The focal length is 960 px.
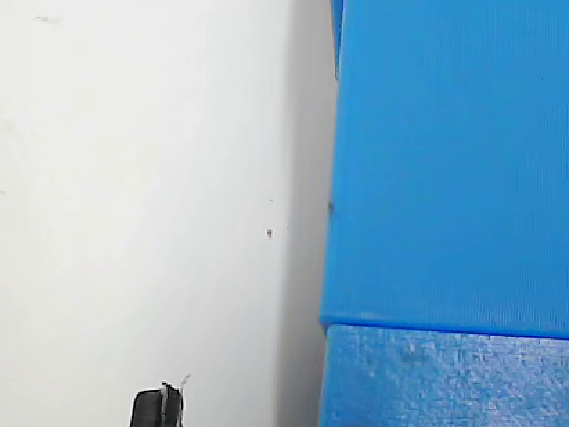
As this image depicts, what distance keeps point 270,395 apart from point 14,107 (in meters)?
0.07

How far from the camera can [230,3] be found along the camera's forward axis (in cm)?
18.1

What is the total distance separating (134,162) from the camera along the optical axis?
17.5 cm

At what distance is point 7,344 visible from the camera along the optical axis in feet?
0.56

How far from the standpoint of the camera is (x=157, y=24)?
0.595 feet

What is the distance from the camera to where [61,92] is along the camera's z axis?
0.18 m

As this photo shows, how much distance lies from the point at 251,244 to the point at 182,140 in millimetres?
24

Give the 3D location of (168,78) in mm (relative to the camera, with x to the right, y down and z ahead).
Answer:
(-22, -26, 179)

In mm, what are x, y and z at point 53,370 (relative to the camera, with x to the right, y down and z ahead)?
(-42, 28, 167)

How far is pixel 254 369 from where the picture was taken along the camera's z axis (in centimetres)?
16.5

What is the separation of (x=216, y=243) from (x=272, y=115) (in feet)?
0.08

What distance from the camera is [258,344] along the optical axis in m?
0.17

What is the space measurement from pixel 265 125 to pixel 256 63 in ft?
0.04

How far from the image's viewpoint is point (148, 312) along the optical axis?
0.553 feet

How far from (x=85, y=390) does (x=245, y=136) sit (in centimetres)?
5.4

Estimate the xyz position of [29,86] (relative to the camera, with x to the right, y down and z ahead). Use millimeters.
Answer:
(-50, -25, 181)

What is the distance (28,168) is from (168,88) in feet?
0.10

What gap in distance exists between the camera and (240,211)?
0.17 meters
